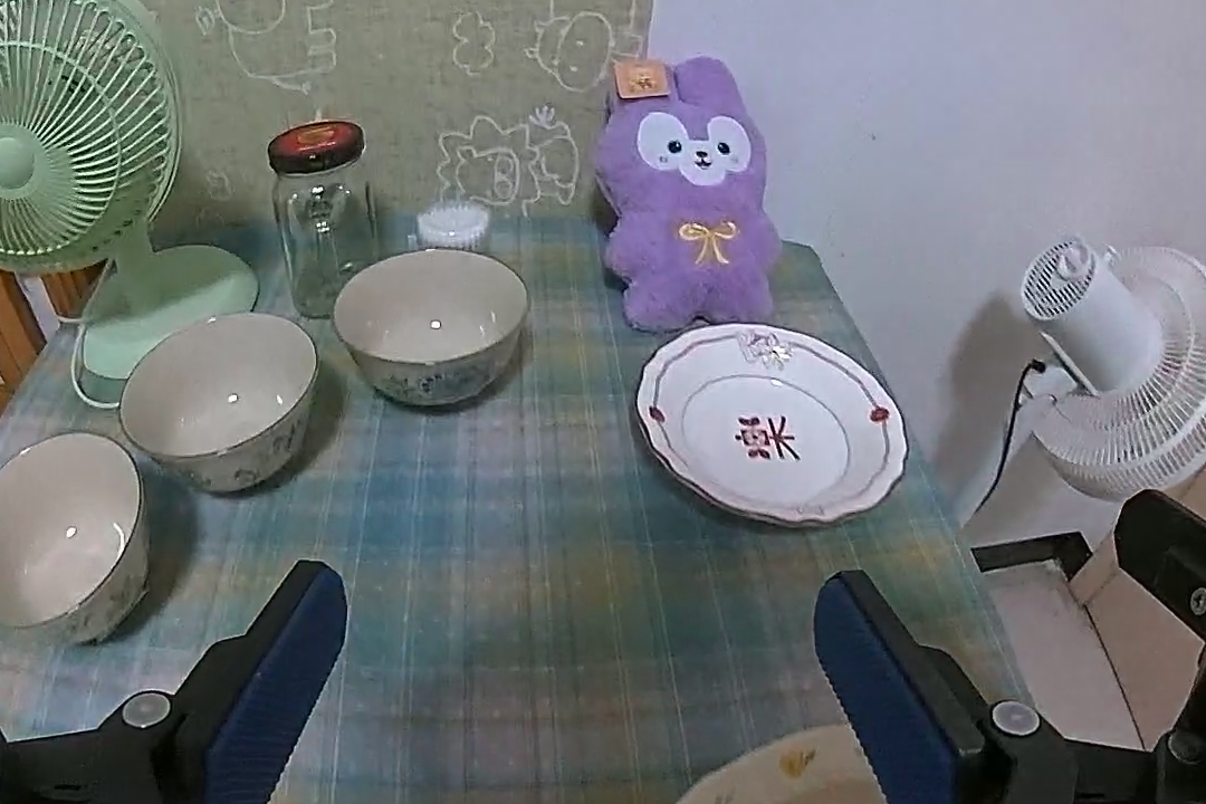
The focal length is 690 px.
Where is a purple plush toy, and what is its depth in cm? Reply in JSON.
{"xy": [682, 161], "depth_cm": 48.3}
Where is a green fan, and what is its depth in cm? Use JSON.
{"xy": [38, 96], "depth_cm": 27.2}
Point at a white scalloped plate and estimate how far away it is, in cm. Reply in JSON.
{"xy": [764, 418], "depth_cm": 44.3}
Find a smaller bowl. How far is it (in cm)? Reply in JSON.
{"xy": [218, 403], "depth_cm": 39.4}
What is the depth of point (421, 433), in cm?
42.8
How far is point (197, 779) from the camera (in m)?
0.061
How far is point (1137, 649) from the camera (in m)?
0.917
